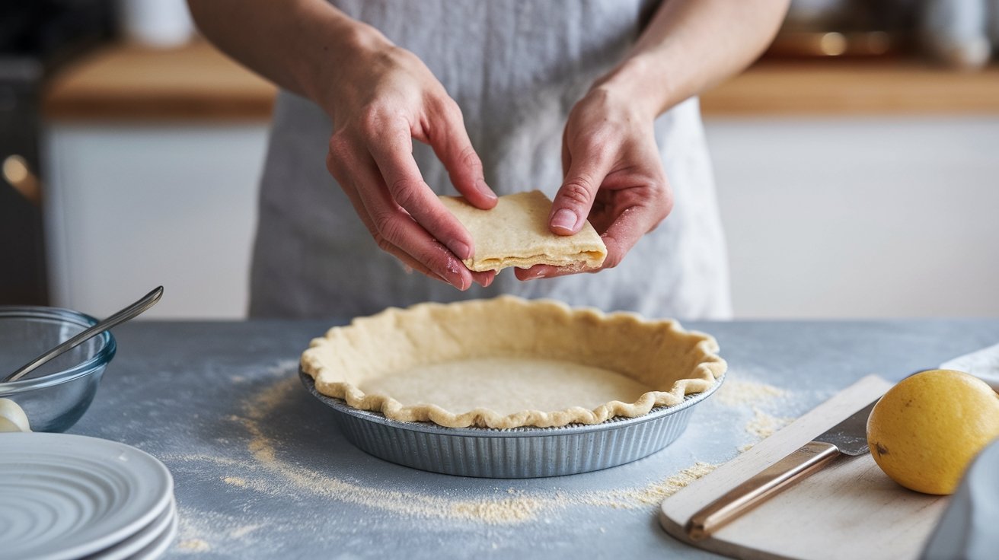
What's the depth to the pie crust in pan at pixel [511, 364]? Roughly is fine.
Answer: About 0.99 meters from the camera.
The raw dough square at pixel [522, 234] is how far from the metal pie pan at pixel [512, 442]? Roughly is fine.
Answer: About 0.14 meters, straight-line.
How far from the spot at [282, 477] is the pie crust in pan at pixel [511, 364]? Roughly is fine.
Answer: Somewhere around 0.20 meters.
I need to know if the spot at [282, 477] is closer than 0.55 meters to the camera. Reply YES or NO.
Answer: NO.
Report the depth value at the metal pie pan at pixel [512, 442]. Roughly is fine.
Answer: 0.82 meters or so.
